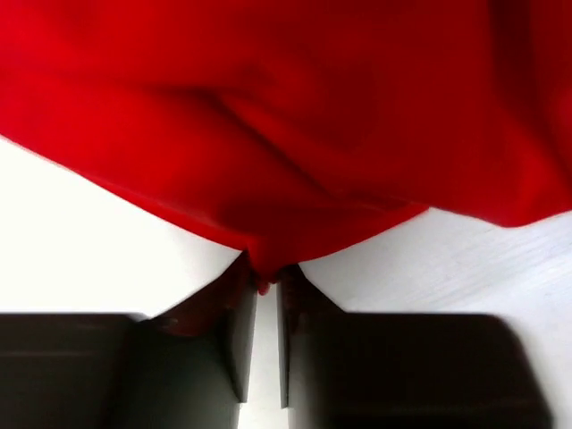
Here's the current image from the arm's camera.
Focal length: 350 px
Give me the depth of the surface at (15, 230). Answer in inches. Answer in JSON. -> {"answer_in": 5.6}
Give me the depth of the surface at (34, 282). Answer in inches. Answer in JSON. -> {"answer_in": 6.3}
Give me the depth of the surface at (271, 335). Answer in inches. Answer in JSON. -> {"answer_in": 7.0}
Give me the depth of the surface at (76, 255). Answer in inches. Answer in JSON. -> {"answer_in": 5.9}
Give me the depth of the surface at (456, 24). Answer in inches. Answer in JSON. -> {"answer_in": 4.1}
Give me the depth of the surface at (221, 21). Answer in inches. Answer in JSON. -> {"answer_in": 4.5}
